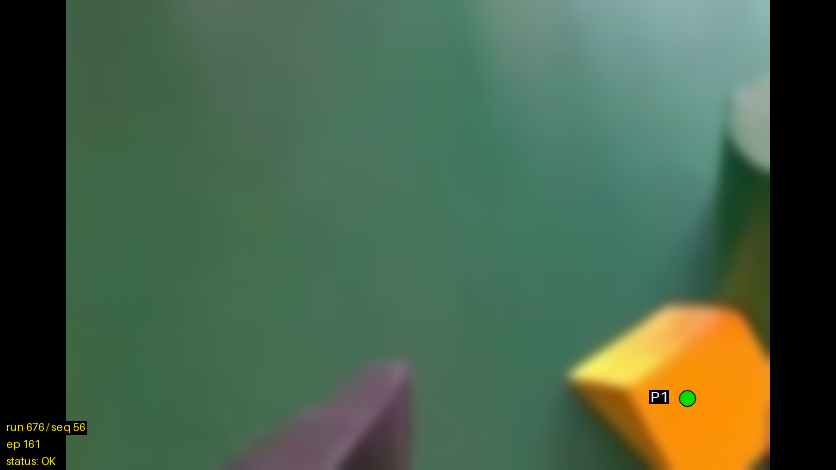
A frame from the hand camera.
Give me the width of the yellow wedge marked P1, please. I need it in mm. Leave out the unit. 33
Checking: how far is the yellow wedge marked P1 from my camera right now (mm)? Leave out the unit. 167
